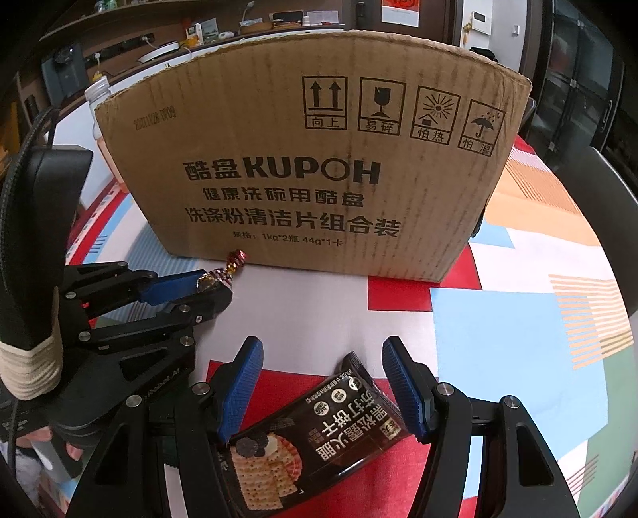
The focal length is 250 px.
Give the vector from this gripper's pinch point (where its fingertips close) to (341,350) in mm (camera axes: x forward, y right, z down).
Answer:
(22, 10, 12)

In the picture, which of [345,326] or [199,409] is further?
[345,326]

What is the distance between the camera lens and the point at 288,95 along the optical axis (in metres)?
0.08

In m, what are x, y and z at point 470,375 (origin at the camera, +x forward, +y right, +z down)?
(0.134, 0.099, 0.068)

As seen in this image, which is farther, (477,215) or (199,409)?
(477,215)

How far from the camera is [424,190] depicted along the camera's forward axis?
105 mm

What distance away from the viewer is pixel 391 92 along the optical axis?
7.0 cm

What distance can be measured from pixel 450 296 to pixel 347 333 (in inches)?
3.29

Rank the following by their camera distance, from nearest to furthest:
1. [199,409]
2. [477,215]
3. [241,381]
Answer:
[199,409]
[241,381]
[477,215]

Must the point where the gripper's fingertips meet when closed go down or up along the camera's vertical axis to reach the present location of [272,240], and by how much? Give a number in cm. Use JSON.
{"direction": "up", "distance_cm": 5.8}

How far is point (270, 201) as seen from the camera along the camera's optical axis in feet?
0.41

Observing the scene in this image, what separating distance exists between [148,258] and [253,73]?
0.685 ft

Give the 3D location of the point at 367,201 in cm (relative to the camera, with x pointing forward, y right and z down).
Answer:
(11.7, 2.2, -3.6)

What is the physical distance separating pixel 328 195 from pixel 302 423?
0.389 feet

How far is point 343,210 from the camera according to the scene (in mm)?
125

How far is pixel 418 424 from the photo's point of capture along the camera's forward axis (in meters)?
0.07

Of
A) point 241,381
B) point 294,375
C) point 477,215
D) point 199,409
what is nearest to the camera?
point 199,409

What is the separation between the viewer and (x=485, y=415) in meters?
0.06

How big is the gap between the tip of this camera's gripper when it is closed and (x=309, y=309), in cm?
4.2

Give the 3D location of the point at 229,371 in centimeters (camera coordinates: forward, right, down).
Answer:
(8.8, -3.7, 3.8)

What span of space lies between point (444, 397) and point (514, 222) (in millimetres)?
249

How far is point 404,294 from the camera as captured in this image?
17.1cm

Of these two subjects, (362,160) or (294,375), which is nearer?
(362,160)

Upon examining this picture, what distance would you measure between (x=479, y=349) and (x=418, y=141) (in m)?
0.14

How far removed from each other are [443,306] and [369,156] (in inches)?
4.79

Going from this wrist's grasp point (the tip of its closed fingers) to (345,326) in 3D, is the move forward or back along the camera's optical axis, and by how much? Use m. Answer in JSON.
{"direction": "forward", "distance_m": 0.031}

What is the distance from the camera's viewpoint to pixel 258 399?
13.4cm
